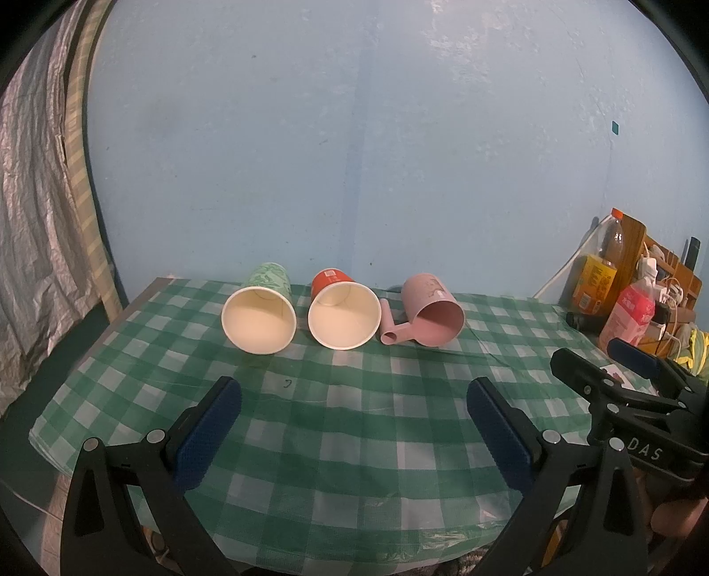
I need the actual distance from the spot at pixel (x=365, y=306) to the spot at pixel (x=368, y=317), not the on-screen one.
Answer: Approx. 0.014 m.
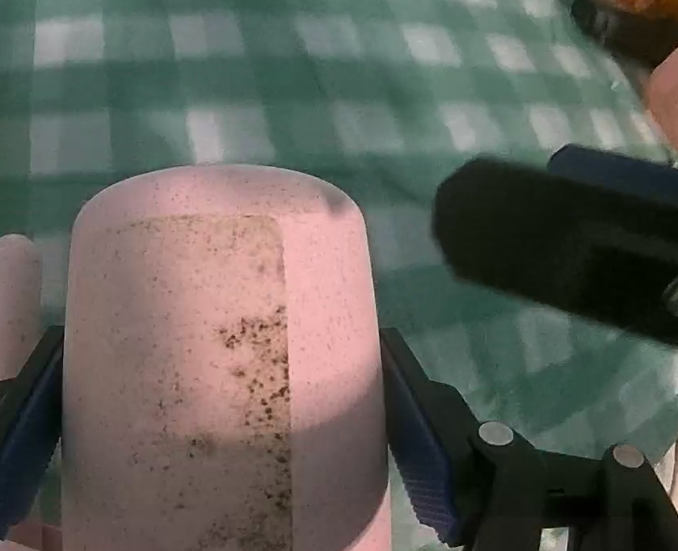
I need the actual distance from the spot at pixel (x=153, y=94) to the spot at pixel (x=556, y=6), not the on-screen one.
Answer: Approx. 0.338 m.
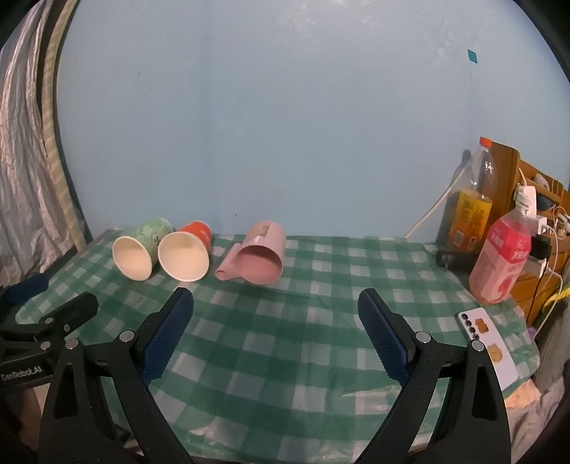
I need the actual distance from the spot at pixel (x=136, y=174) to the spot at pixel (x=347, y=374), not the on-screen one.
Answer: Approx. 0.560 m.
